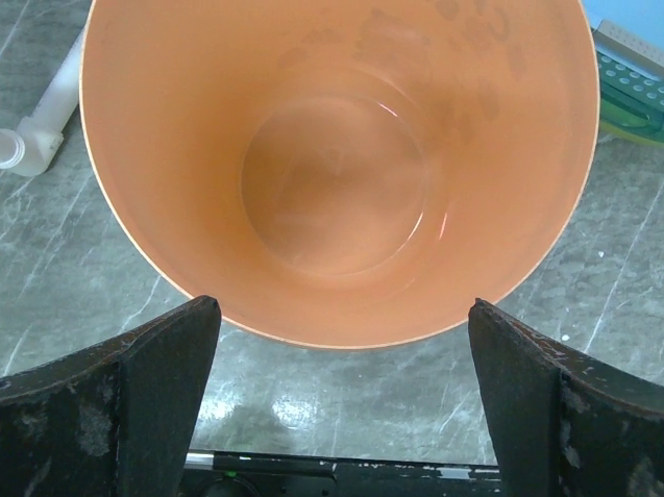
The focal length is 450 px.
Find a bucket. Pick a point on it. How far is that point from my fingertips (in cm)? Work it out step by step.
Where the fingertips would meet: pixel (342, 305), depth ~ 14.9 cm
Bucket: pixel (337, 177), depth ~ 44.4 cm
Ahead = object depth - fingertip depth = 44.4 - 14.9 = 29.5 cm
Right of the fingertips ~ -1.7 cm
Down from the fingertips ~ -9.2 cm
Distance = sqrt(ahead**2 + right**2 + down**2) = sqrt(29.5**2 + (-1.7)**2 + (-9.2)**2) = 30.9 cm
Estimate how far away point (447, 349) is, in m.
0.45
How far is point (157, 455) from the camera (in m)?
0.11
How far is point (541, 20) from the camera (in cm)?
23.3
